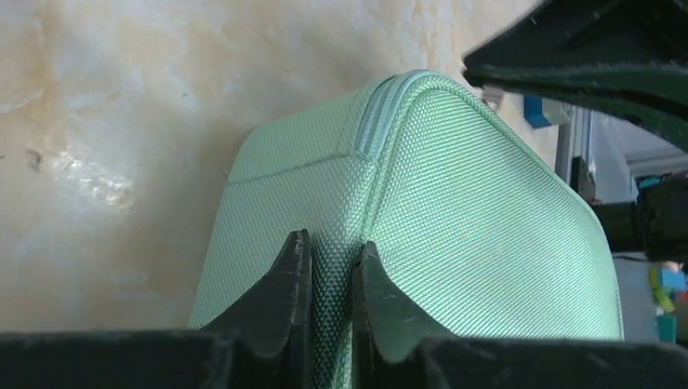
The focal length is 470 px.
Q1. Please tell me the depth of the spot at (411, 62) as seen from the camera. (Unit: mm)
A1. The camera is 343 mm from the spot at (411, 62).

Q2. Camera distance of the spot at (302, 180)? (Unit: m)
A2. It's 0.160 m away.

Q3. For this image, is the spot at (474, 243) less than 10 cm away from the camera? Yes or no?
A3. No.

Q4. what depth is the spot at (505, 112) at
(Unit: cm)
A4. It's 47.5 cm away.

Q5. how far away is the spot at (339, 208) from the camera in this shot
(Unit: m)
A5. Its depth is about 0.140 m.

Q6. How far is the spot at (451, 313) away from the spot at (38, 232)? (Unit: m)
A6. The distance is about 0.144 m.

